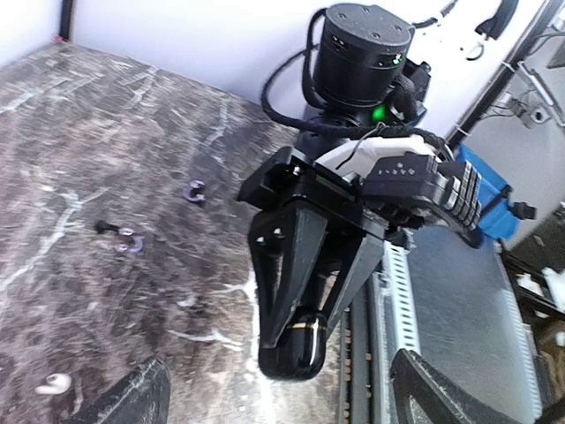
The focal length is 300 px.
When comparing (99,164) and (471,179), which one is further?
(99,164)

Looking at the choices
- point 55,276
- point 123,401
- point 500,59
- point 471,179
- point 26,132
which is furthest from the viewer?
point 500,59

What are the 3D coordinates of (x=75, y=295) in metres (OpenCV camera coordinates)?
(-0.187, 0.076, 0.234)

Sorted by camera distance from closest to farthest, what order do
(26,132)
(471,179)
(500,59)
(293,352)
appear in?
1. (471,179)
2. (293,352)
3. (26,132)
4. (500,59)

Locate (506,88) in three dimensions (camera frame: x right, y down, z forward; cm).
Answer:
(54.7, -29.5, 52.9)

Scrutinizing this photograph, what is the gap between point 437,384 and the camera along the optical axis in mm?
67

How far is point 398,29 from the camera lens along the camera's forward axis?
167mm

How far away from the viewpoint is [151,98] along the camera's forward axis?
1.563ft

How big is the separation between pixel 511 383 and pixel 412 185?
0.53 m

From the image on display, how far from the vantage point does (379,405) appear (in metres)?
0.27

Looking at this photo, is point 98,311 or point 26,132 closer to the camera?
point 98,311

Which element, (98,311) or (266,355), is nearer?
(266,355)

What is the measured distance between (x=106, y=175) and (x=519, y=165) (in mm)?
1230

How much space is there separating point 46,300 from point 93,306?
48mm

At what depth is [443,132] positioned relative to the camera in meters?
0.66

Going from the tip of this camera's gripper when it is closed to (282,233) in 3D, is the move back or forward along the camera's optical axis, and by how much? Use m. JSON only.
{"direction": "forward", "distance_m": 0.074}

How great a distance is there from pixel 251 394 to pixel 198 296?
10.9 centimetres

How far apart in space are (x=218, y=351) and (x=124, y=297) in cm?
10.2

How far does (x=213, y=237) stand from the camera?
1.131 ft

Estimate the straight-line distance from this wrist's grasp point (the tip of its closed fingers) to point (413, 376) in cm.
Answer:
4.3

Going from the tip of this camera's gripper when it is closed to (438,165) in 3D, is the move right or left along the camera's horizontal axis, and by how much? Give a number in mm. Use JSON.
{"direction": "right", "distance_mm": 62}

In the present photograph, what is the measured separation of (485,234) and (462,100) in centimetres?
34.6

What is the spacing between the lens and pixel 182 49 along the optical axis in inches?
23.57

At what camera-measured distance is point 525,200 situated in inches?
37.57

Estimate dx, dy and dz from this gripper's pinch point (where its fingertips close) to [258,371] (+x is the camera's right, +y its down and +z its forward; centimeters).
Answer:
(-1.8, 9.6, 16.9)

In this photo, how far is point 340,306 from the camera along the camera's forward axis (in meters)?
0.17

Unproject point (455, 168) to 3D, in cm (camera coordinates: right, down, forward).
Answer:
(7.2, -1.8, 10.6)
